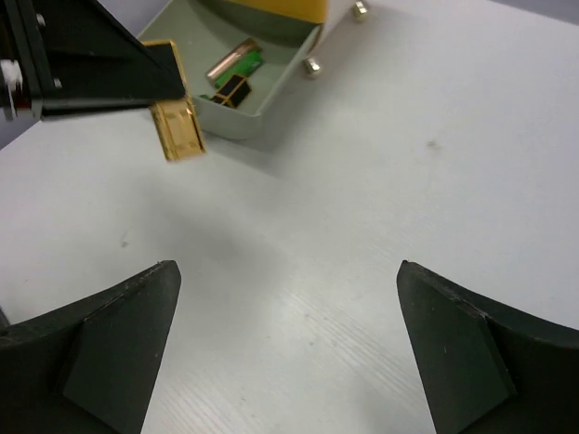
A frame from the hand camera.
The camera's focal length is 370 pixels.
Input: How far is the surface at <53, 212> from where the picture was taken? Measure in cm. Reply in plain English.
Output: Somewhere near 44.0 centimeters.
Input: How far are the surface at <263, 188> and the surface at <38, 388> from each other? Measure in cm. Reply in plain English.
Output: They're about 34.5 centimeters apart.
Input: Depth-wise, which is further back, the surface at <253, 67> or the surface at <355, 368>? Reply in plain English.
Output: The more distant is the surface at <253, 67>.
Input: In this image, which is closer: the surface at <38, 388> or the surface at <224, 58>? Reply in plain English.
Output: The nearer one is the surface at <38, 388>.
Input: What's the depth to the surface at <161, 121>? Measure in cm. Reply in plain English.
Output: 21.6 centimeters.
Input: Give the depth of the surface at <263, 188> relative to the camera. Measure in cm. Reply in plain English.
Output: Approximately 40.6 centimeters.
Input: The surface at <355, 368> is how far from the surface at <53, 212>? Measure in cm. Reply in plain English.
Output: approx 39.2 centimeters
